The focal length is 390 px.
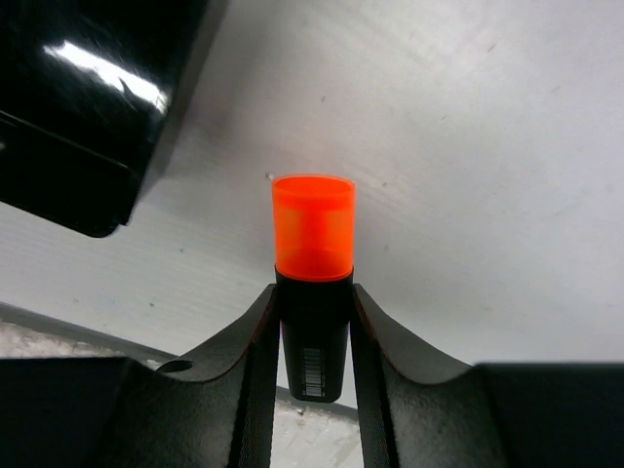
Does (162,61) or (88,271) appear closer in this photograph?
(162,61)

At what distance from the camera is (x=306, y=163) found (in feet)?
0.532

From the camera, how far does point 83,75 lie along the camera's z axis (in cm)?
13.8

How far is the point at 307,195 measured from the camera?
116mm

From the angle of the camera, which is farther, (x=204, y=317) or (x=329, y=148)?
(x=204, y=317)

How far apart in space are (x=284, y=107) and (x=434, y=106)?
0.199 ft

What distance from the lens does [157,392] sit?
3.5 cm

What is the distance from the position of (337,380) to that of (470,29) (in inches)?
5.77

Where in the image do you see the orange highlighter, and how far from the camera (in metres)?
(313,226), 0.119 metres

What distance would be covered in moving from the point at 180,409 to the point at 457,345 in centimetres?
20.5

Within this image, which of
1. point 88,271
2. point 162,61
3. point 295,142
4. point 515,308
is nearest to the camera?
point 162,61

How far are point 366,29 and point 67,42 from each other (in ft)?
0.348

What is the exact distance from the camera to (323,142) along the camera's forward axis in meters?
0.158

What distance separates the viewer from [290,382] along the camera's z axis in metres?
0.162

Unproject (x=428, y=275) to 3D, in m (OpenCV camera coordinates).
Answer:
(0.055, 0.018, 0.194)

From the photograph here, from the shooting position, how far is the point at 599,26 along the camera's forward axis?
0.145 metres

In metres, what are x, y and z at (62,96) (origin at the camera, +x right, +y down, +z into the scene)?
(-0.095, -0.053, 0.141)

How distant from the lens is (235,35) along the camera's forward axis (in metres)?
0.138
